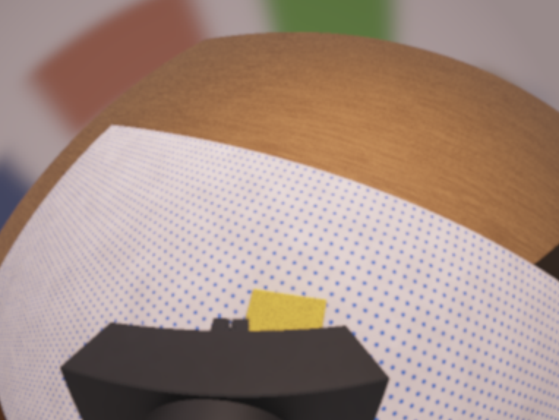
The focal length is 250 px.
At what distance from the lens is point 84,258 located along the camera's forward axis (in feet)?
1.29

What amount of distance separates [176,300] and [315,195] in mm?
269

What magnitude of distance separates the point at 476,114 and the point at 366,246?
2.66 metres

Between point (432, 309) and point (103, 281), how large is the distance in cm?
53.1

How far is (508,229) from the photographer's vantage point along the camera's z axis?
1.17m

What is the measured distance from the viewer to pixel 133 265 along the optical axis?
367 mm

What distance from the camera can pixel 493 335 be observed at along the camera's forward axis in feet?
0.73

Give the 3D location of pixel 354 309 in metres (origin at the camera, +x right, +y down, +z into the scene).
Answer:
(0.098, 0.122, 0.285)

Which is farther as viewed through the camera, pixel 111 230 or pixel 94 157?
pixel 94 157

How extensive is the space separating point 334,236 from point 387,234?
3.12 inches

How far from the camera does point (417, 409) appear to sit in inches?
7.71

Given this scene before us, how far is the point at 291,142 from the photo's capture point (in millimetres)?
1853

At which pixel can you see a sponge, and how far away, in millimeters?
(284, 310), 272 millimeters

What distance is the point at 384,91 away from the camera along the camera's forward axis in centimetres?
217.6

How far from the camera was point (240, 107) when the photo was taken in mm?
2301

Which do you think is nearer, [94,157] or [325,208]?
[325,208]

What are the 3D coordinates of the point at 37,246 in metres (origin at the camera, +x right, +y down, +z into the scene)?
(-0.668, 0.085, 0.446)
